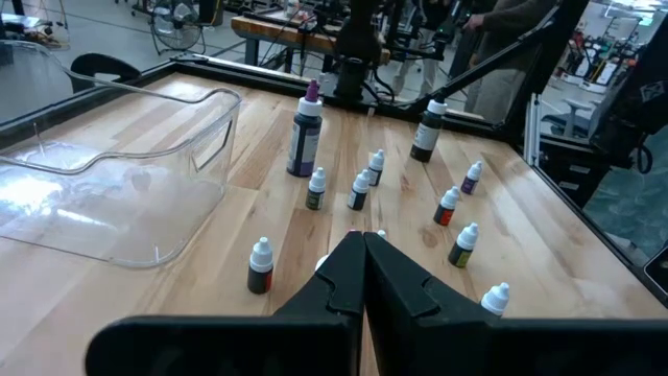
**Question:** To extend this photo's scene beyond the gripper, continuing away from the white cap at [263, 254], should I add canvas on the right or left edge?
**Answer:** right

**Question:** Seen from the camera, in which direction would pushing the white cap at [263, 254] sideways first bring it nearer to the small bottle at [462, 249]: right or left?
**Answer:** right

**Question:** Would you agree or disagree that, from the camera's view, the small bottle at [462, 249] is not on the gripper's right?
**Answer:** disagree

